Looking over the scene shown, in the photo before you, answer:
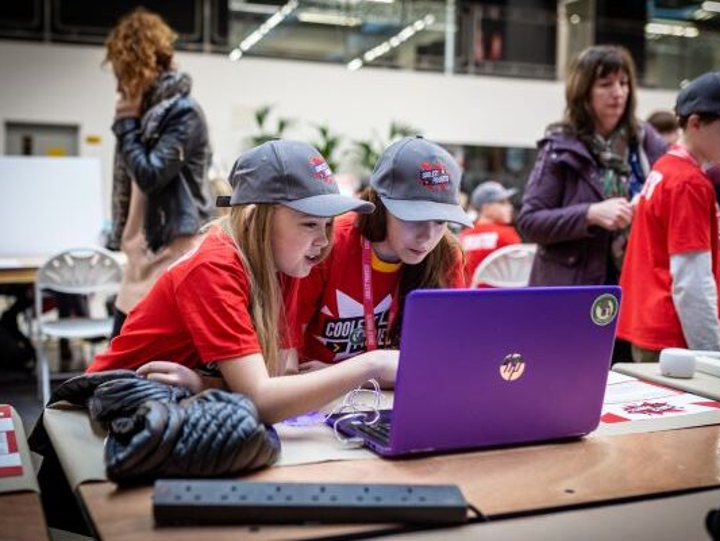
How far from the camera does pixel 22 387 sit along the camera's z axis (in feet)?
15.4

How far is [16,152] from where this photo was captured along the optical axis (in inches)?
319

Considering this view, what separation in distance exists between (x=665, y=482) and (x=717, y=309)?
1.12 metres

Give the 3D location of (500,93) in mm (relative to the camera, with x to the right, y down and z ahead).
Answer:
(1645, -2064, 9615)

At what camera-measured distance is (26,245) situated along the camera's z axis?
478 centimetres

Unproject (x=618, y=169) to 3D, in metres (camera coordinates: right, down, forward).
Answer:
(0.80, -0.31, 2.55)

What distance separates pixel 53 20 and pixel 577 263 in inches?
279

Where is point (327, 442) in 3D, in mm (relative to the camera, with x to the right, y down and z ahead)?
(-50, 268, 1280)

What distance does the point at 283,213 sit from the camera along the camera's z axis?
1.49 meters

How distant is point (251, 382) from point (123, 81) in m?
1.94

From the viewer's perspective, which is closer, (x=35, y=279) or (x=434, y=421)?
(x=434, y=421)

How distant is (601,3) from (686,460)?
10.6 m

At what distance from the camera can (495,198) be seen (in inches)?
206

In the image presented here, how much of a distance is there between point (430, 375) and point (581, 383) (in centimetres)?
29

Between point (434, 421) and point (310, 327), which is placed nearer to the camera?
point (434, 421)

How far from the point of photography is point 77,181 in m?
4.95

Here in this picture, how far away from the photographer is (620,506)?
1.07m

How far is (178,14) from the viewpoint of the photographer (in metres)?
8.69

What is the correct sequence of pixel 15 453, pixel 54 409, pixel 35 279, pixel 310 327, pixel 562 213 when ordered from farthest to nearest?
pixel 35 279, pixel 562 213, pixel 310 327, pixel 54 409, pixel 15 453

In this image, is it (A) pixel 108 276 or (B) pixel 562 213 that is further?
(A) pixel 108 276

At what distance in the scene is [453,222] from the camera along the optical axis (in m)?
1.59

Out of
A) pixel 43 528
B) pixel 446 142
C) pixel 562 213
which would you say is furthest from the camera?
pixel 446 142

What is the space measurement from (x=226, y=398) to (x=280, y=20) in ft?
27.2
